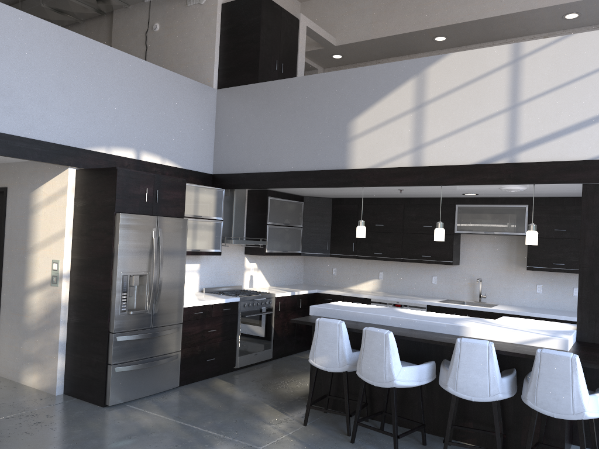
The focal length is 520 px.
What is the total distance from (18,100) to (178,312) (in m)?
2.46

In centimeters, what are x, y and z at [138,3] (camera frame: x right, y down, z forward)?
(-234, -334, 756)

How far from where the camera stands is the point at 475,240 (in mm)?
7124

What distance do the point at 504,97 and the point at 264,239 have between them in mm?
3588

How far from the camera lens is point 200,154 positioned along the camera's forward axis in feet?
21.3

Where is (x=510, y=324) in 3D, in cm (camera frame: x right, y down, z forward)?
(184, 80, 453)

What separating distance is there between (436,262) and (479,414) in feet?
10.1

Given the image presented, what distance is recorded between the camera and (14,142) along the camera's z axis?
452cm

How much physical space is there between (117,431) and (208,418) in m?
0.77

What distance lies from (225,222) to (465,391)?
3.86 meters

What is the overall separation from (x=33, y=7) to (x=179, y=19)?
2575mm

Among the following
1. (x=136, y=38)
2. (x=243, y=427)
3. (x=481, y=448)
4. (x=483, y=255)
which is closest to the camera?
(x=481, y=448)

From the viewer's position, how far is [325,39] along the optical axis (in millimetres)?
7715

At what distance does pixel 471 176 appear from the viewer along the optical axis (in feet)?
16.0

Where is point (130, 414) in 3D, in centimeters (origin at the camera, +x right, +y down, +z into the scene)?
(-148, 160, 454)

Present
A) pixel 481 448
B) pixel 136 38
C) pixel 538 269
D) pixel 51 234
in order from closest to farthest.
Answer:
1. pixel 481 448
2. pixel 51 234
3. pixel 538 269
4. pixel 136 38

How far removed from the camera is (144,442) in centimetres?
396

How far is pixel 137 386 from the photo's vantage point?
16.1ft

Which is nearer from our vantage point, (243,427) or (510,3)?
(243,427)

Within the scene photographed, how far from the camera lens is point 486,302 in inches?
274

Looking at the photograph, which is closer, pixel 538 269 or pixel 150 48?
pixel 538 269

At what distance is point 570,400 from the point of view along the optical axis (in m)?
3.38

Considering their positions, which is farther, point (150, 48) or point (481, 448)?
point (150, 48)
